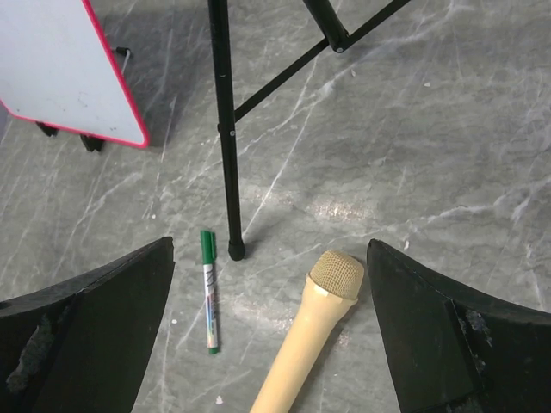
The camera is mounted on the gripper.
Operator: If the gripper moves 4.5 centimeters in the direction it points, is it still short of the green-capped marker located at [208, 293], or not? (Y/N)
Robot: Y
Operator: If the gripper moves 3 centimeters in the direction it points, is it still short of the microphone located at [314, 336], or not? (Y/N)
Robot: N
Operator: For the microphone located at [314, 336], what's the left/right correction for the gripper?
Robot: 3.4 centimeters to the right, approximately.
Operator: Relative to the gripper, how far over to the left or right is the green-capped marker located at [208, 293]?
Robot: From here, 8.0 centimeters to the left.
